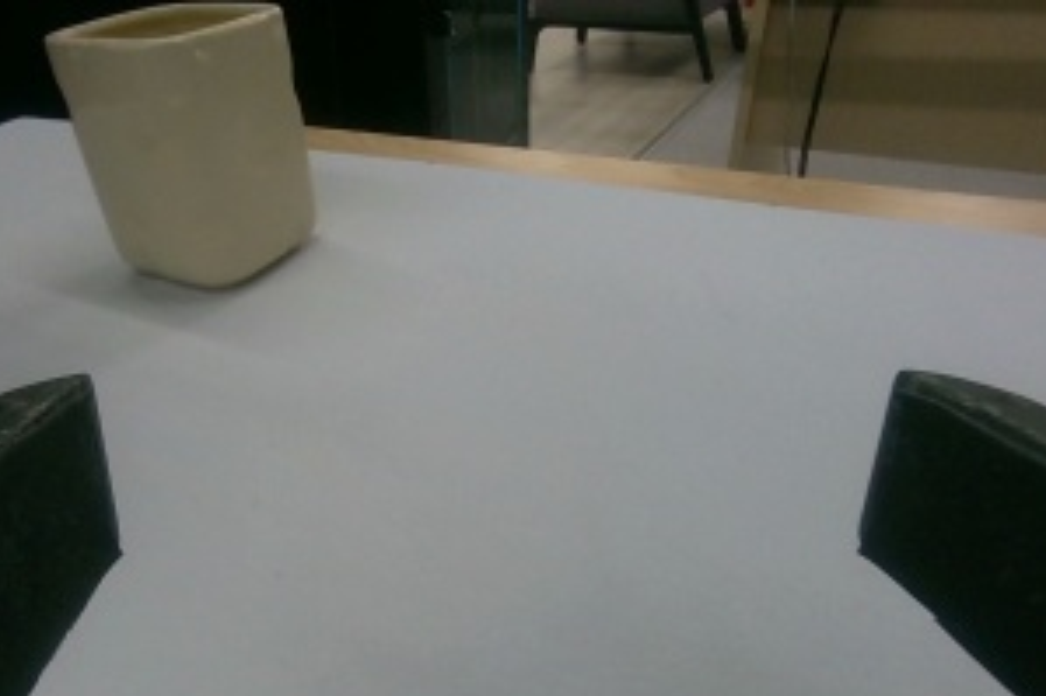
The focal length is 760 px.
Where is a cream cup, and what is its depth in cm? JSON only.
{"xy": [187, 141], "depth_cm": 30.6}
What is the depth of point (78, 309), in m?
0.354
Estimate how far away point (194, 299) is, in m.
0.353
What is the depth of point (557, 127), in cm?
266.1
